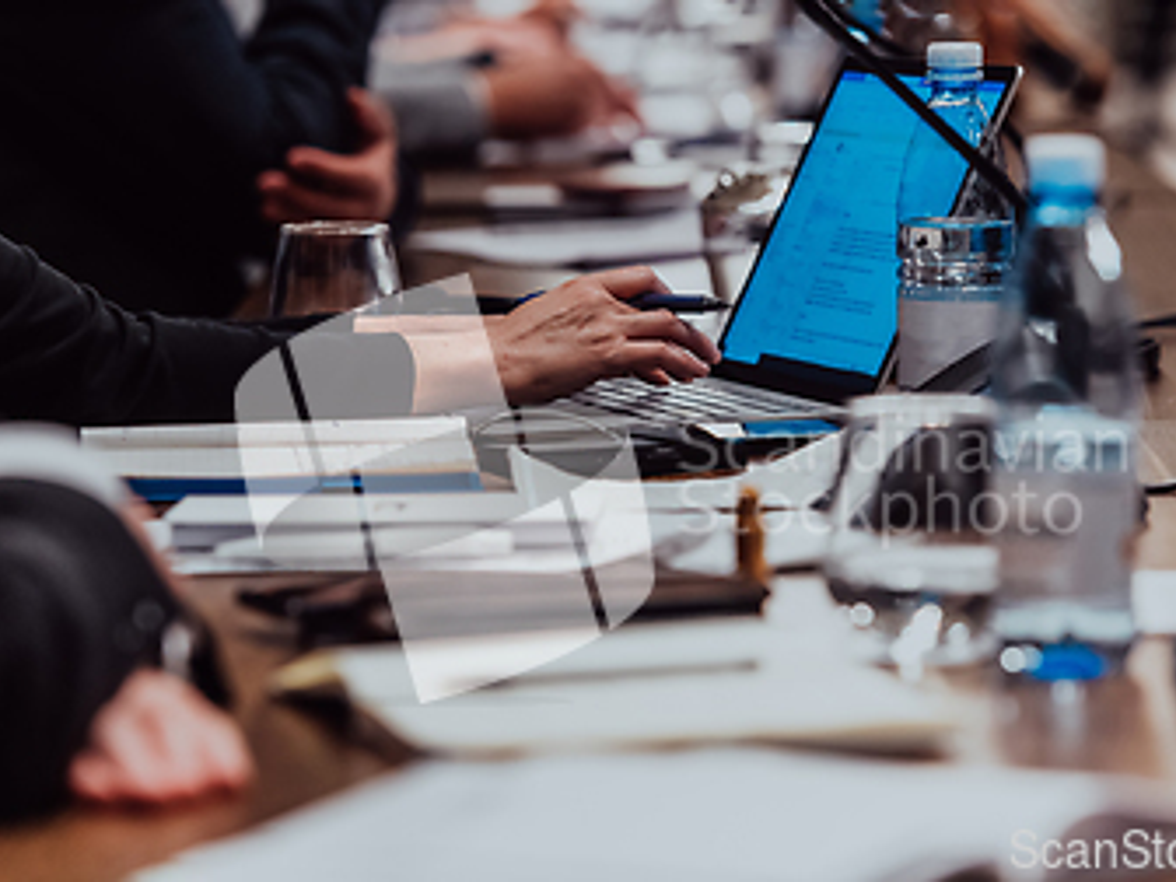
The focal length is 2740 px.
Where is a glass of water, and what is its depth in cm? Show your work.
Pixel: (918, 526)
Edges: (911, 397), (925, 666)
Apparent size = √((925 − 911)² + (666 − 397)²) = 269 px
Real size ≈ 11.3 cm
Depth = focal length × real size ÷ apparent size = 2740 × 11.3 ÷ 269 = 115.1 cm
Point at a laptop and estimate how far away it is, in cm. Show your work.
Pixel: (820, 271)
Edges: (708, 421), (988, 68)
Apparent size = √((988 − 708)² + (421 − 68)²) = 451 px
Real size ≈ 24.4 cm
Depth = focal length × real size ÷ apparent size = 2740 × 24.4 ÷ 451 = 148.2 cm
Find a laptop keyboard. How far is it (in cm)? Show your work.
Pixel: (691, 400)
Edges: (568, 397), (827, 407)
Apparent size = √((827 − 568)² + (407 − 397)²) = 259 px
Real size ≈ 13.6 cm
Depth = focal length × real size ÷ apparent size = 2740 × 13.6 ÷ 259 = 143.9 cm
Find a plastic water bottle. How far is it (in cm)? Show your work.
Pixel: (1069, 425)
Edges: (1062, 677), (1069, 138)
Apparent size = √((1069 − 1062)² + (677 − 138)²) = 539 px
Real size ≈ 21.2 cm
Depth = focal length × real size ÷ apparent size = 2740 × 21.2 ÷ 539 = 107.8 cm
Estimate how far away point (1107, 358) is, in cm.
109.9
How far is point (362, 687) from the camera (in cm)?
104.0
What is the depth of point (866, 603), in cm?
112.6
